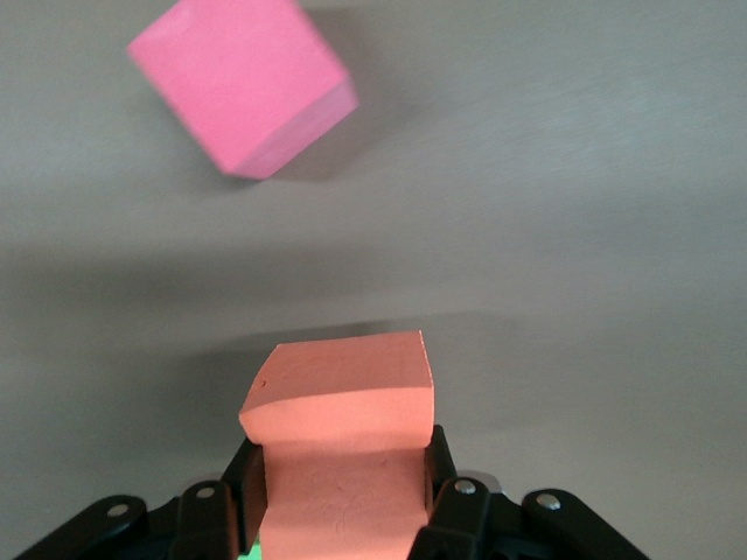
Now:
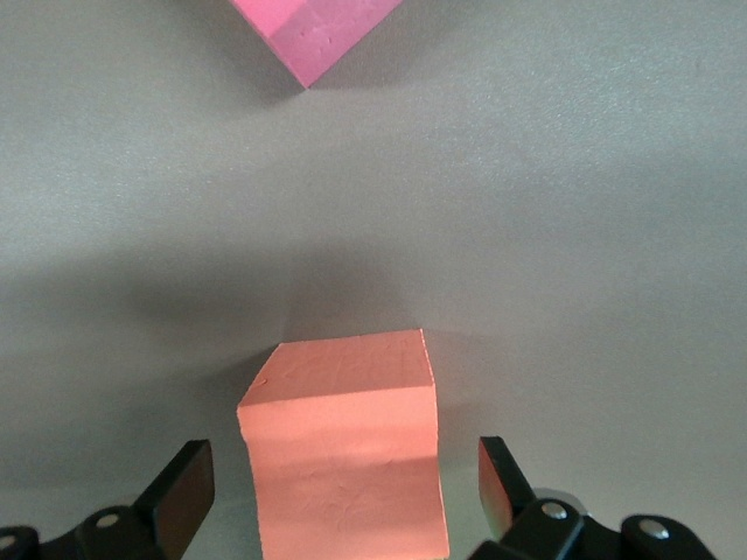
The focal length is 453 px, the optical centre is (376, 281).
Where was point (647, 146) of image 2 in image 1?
[519, 236]
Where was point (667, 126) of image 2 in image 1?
[534, 223]
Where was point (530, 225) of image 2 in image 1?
[429, 290]
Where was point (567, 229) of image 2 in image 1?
[458, 294]
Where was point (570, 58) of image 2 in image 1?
[462, 169]
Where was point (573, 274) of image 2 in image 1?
[462, 328]
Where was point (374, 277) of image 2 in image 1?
[309, 321]
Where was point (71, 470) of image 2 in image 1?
[68, 455]
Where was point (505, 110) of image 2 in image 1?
[413, 203]
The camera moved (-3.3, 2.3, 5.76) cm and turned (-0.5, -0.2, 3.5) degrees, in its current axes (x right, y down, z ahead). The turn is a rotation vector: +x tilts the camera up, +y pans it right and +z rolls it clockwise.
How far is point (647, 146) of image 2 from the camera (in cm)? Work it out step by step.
Match in image 1: (519, 236)
Lens distortion: small
Corrected for the turn = (519, 236) rotated by (0.5, 0.2, -3.5) degrees = (518, 223)
Disparity in x = 518 - 647 = -129 px
Pixels from centre = 518 - 376 = 142 px
Depth = (focal length * move right - pixels from centre * move ahead) / disparity = (453 * (-3.3) - 142 * 5.76) / (-129) = (-1494.9 - 817.92) / (-129) = -2312.82 / (-129) = 17.9 cm
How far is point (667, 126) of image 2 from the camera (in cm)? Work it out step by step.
Match in image 1: (534, 223)
Lens distortion: small
Corrected for the turn = (534, 223) rotated by (0.5, 0.2, -3.5) degrees = (532, 209)
Disparity in x = 532 - 667 = -135 px
Pixels from centre = 532 - 376 = 156 px
Depth = (focal length * move right - pixels from centre * move ahead) / disparity = (453 * (-3.3) - 156 * 5.76) / (-135) = (-1494.9 - 898.56) / (-135) = -2393.46 / (-135) = 17.7 cm
